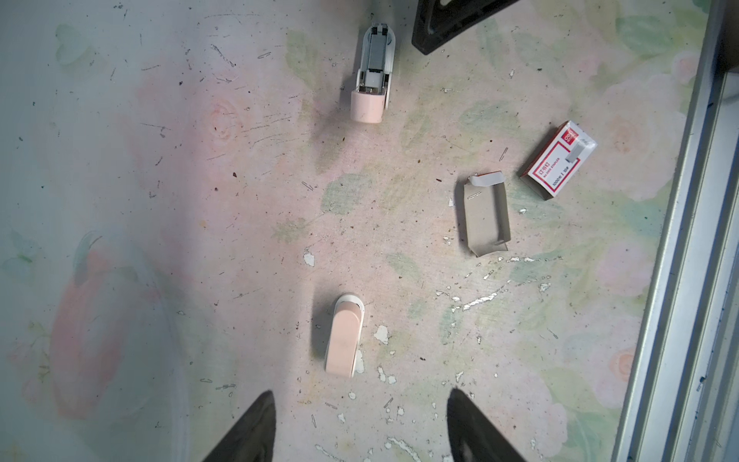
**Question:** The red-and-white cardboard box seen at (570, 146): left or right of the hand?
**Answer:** right

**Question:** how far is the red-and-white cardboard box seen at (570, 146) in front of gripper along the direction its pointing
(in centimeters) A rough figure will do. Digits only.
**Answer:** 16

